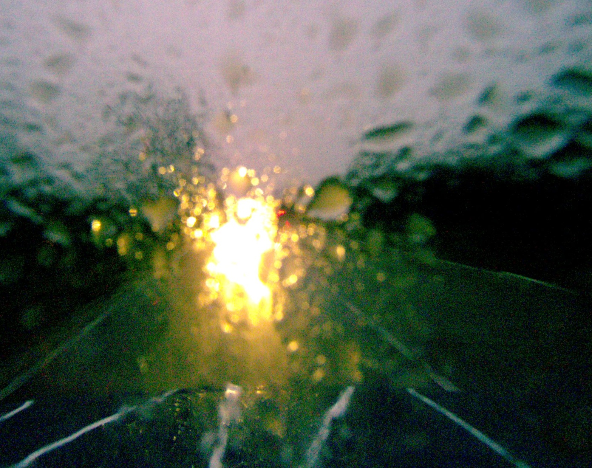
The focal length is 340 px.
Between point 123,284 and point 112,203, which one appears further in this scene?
point 112,203

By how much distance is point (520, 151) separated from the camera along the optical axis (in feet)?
50.9

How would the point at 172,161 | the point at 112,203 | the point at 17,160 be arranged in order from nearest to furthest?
1. the point at 17,160
2. the point at 112,203
3. the point at 172,161

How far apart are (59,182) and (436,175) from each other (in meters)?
19.3

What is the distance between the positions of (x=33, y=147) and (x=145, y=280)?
5.10m

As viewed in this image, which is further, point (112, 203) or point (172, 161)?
point (172, 161)

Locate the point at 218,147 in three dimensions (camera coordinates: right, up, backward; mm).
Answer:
(-7060, 7669, -29675)

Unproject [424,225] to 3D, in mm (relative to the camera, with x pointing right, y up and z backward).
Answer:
(6317, 486, -19056)

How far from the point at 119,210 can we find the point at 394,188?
1885 centimetres

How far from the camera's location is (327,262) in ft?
36.7

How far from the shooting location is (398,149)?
32.9 m

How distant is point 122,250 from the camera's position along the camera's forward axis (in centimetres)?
1527

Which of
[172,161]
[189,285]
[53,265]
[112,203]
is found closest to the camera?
[189,285]

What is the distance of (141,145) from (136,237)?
6981mm

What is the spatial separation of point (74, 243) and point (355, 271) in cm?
917

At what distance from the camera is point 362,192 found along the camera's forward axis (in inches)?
1244

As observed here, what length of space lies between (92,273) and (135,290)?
4.41 metres

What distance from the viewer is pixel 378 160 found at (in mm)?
33780

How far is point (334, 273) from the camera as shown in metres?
9.22

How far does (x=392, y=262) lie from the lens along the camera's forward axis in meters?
10.9

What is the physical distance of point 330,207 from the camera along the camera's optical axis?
40.7m

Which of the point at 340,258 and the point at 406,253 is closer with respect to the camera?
the point at 340,258

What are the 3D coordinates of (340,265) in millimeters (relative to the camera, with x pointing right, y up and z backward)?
(1218, -914, -10561)
